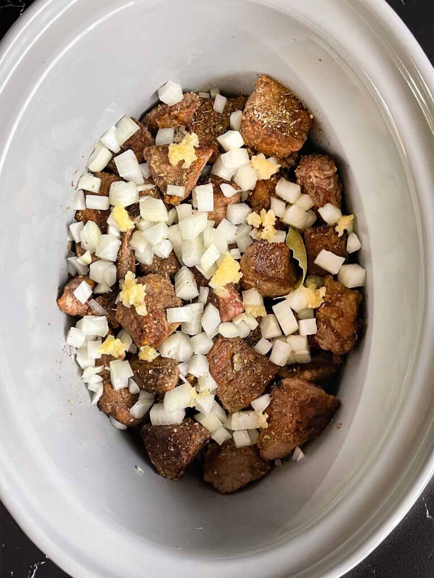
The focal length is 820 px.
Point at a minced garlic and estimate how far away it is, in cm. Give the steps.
Position in the image: (134, 294)
Edges: (126, 273), (141, 314)
Size in the image = sqrt((141 - 126)^2 + (314 - 273)^2) = 44 px
Real size: about 2.3 cm
Depth = focal length * real size / size in the image = 820 * 2.3 / 44 = 42.9 cm
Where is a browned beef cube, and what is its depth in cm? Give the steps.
Position in the image: (294, 416)
Edges: (261, 455), (320, 388)
Size in the image = sqrt((320 - 261)^2 + (455 - 388)^2) = 89 px
Real size: about 4.8 cm
Depth = focal length * real size / size in the image = 820 * 4.8 / 89 = 44.2 cm
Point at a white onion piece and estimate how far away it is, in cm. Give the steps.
Position in the image: (285, 317)
Edges: (279, 302), (292, 332)
Size in the image = sqrt((292 - 279)^2 + (332 - 302)^2) = 33 px
Real size: about 1.8 cm
Depth = focal length * real size / size in the image = 820 * 1.8 / 33 = 44.7 cm
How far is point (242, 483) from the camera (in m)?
0.450
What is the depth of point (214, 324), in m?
0.452
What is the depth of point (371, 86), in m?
0.391
